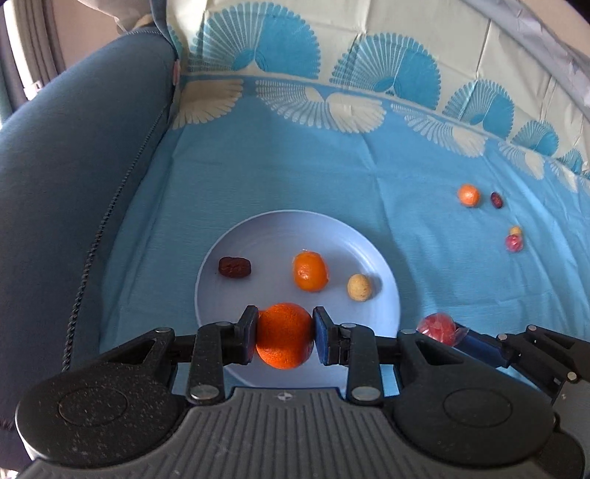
Is it the case that the point at 517,294 is closer to the camera than the point at 198,25? Yes or no? Answer: Yes.
The point at 426,301 from the point at 215,221, distance? Answer: 26.4 centimetres.
Report the point-to-point distance between the point at 507,282 and the point at 517,294. Answer: 2.8 centimetres.
